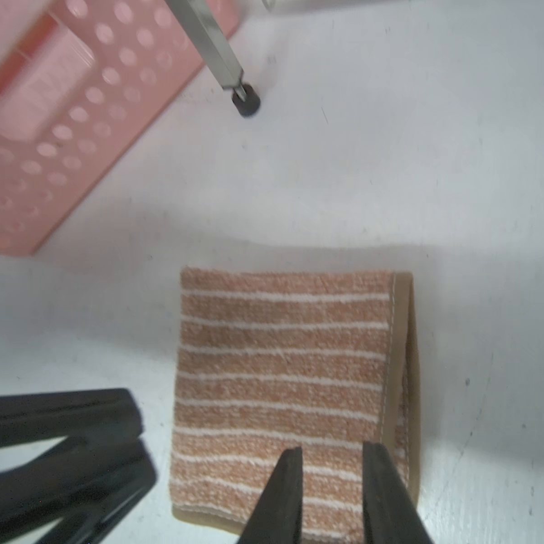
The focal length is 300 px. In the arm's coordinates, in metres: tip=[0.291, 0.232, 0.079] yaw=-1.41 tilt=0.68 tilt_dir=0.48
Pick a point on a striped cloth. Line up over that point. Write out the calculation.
Striped cloth: pixel (298, 371)
Spot straight below the gripper: (331, 409)
Error right in the picture ≈ -0.018 m
Error up in the picture ≈ 0.017 m
Picture right, in the arm's axes = (cos(yaw), sin(yaw)) = (cos(-1.41), sin(-1.41)) = (0.160, -0.987)
Picture up, in the arm's axes = (-sin(yaw), cos(yaw)) = (0.987, 0.160)
Move = error right · picture right + error up · picture up = -0.018 · (0.160, -0.987) + 0.017 · (0.987, 0.160) = (0.014, 0.020) m
Goal = tip + move = (0.291, 0.232) + (0.014, 0.020) = (0.305, 0.252) m
Distance to move = √(0.014² + 0.020²) = 0.024 m
Lined up already (within 0.02 m)? 0.024 ≥ 0.02, so no
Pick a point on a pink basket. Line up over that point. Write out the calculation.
Pink basket: pixel (8, 93)
Spot straight below the gripper: (331, 409)
Error right in the picture ≈ -0.158 m
Error up in the picture ≈ 0.148 m
Picture right, in the arm's axes = (cos(yaw), sin(yaw)) = (cos(-1.41), sin(-1.41)) = (0.160, -0.987)
Picture up, in the arm's axes = (-sin(yaw), cos(yaw)) = (0.987, 0.160)
Move = error right · picture right + error up · picture up = -0.158 · (0.160, -0.987) + 0.148 · (0.987, 0.160) = (0.121, 0.180) m
Goal = tip + move = (0.291, 0.232) + (0.121, 0.180) = (0.412, 0.412) m
Distance to move = √(0.121² + 0.180²) = 0.217 m
Lined up already (within 0.02 m)? 0.217 ≥ 0.02, so no
